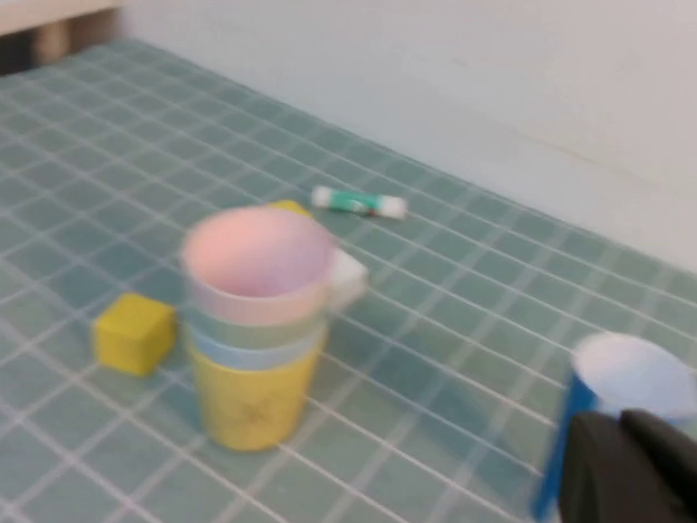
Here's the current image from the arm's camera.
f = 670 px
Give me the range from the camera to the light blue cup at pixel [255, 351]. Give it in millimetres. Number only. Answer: 344
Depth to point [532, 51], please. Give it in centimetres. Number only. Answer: 60.5
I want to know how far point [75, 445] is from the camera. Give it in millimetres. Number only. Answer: 399
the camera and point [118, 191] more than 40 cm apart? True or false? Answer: True.
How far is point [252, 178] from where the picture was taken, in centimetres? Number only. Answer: 63.7
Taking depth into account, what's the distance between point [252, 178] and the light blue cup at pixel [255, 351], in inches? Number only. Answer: 12.7
